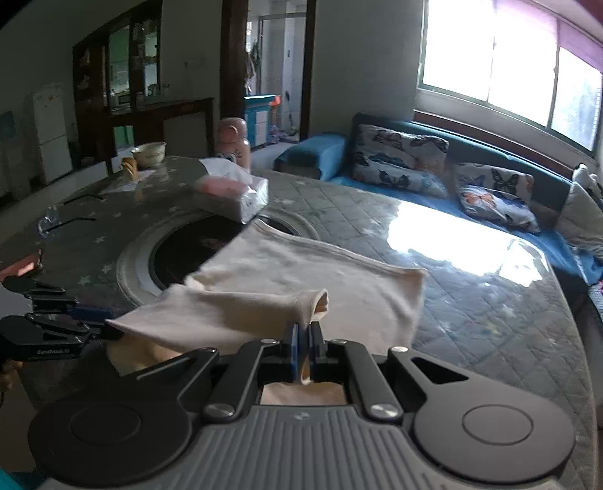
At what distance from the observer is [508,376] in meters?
0.237

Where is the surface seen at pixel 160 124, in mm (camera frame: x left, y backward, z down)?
(1313, -2128, -1276)

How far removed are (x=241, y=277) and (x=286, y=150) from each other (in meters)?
1.155

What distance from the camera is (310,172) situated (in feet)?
4.304

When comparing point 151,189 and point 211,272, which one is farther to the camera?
point 151,189

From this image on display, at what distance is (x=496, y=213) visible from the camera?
1.298m

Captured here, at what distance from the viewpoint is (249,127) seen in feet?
9.667

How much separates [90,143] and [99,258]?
4418 mm

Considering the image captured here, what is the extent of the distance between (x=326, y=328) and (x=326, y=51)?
2.093m

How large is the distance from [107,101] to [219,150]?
14.062 ft

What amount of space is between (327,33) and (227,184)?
1.885 meters

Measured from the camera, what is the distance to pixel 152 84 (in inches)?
84.16

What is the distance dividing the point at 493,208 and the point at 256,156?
8.510 ft

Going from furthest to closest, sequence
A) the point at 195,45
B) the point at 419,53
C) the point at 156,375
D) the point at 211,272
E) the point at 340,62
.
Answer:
the point at 195,45
the point at 340,62
the point at 419,53
the point at 211,272
the point at 156,375

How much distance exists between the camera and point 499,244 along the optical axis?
47.7cm

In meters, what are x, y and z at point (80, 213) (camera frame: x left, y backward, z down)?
(0.517, -0.492, -0.114)

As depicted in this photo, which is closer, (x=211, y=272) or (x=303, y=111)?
(x=211, y=272)

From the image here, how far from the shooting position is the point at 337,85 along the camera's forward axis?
1738 mm

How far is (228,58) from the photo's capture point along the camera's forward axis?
1888 millimetres

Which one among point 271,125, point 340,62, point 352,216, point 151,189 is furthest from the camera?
point 271,125

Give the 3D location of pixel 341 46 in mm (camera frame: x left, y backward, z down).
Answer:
(-283, -1561, -1548)

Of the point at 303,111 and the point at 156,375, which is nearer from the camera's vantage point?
the point at 156,375

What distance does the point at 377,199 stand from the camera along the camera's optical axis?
595 millimetres
